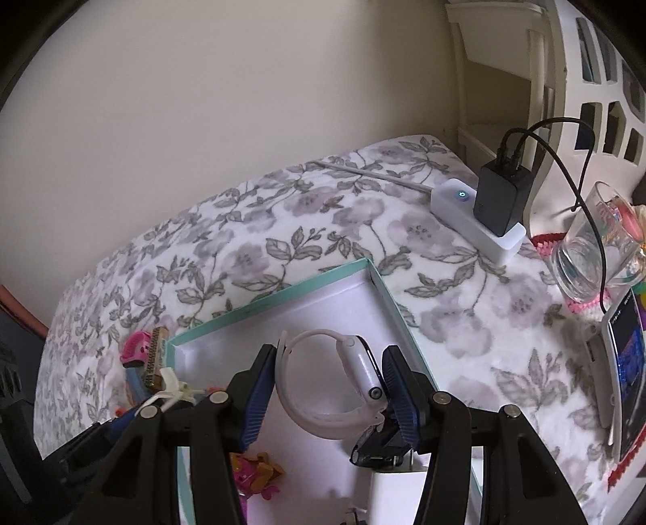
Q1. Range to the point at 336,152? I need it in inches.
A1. 16.2 in.

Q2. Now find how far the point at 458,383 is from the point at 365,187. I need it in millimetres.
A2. 267 mm.

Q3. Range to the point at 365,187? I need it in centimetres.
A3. 32.1 cm.

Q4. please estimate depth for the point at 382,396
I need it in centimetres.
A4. 9.9 cm.

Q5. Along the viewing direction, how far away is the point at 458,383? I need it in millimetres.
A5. 165 mm.

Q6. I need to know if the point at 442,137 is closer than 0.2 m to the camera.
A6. No.

